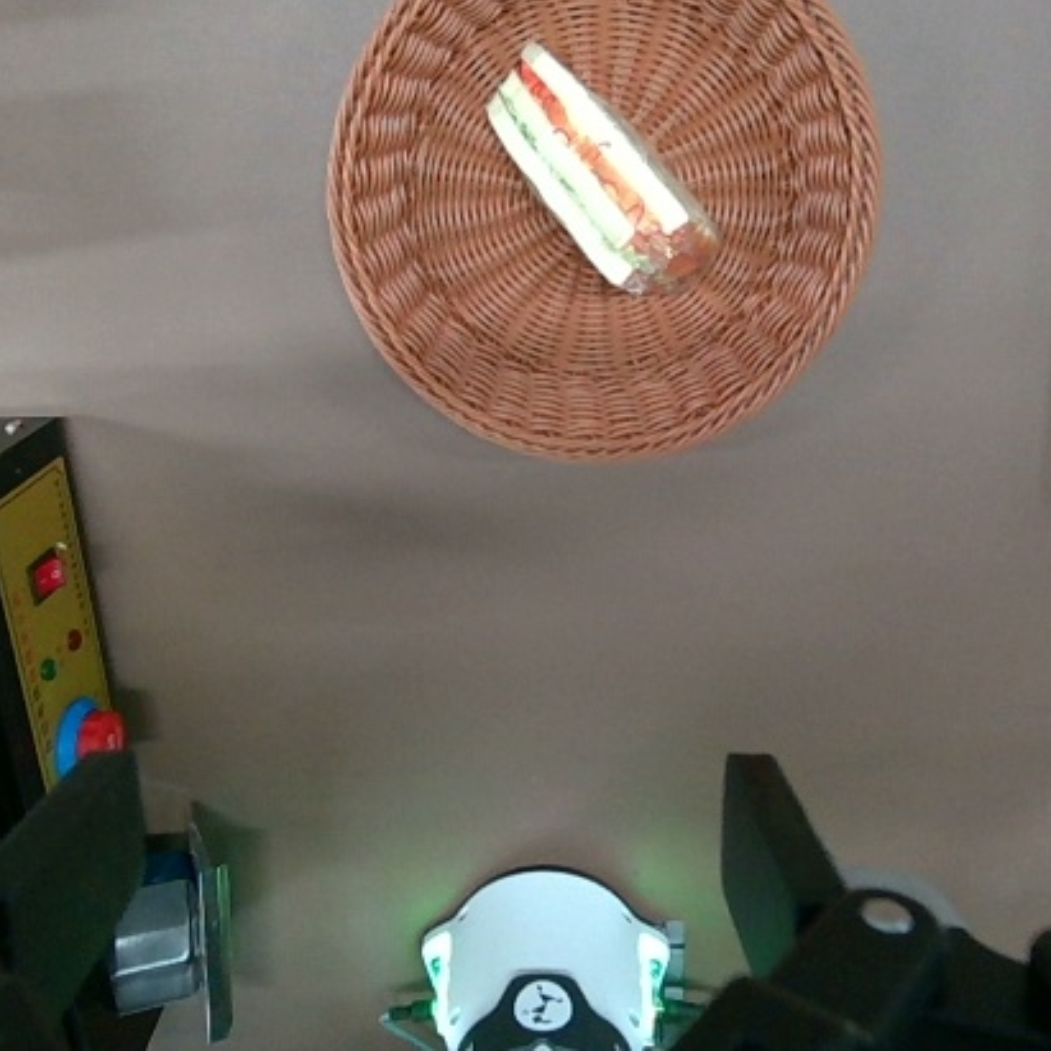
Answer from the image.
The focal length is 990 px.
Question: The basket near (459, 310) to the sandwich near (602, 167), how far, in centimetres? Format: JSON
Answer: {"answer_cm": 14.4}

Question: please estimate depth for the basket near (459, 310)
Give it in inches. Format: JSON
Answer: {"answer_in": 23.4}

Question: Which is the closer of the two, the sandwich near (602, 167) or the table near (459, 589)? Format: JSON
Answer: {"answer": "sandwich"}

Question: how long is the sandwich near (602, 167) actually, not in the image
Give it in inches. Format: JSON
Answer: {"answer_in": 5.5}

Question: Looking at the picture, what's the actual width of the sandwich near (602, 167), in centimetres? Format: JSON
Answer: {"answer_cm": 5.4}

